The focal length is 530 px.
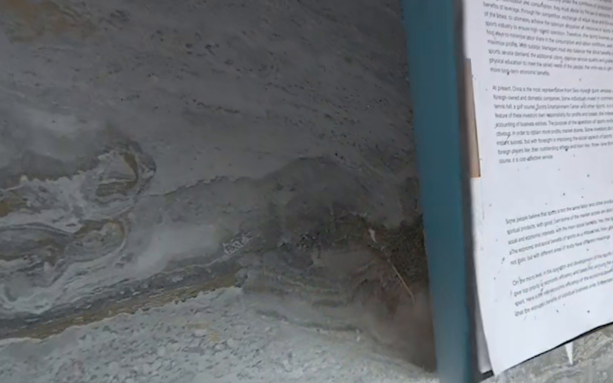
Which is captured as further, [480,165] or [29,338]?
[480,165]

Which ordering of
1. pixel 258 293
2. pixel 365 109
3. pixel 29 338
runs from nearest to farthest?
pixel 29 338 → pixel 258 293 → pixel 365 109

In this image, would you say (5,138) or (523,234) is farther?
(523,234)

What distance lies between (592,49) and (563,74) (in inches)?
1.59

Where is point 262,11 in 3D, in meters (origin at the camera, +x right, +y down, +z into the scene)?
(-0.018, -0.082, 0.280)

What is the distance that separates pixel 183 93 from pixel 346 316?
0.425ft

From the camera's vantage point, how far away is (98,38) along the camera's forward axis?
258 millimetres

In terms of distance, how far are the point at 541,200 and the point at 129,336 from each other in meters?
0.252

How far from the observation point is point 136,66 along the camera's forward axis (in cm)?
26.2

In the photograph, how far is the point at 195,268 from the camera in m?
0.267

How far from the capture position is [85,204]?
254 mm

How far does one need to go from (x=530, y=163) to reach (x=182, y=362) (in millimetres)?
233

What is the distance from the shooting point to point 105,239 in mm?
256

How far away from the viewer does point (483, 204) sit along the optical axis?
0.320 m

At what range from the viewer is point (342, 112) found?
292 millimetres

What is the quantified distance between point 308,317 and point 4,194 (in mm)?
132

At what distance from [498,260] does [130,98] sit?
217mm

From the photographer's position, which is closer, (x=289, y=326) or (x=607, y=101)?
(x=289, y=326)

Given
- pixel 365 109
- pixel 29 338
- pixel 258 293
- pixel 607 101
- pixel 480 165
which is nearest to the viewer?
pixel 29 338

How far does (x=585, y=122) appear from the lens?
35.8 centimetres

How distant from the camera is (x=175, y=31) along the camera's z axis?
10.53 inches

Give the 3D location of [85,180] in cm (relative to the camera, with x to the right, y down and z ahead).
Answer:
(-8.5, -0.4, 25.4)

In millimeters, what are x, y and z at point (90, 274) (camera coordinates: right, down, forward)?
(-83, 33, 253)
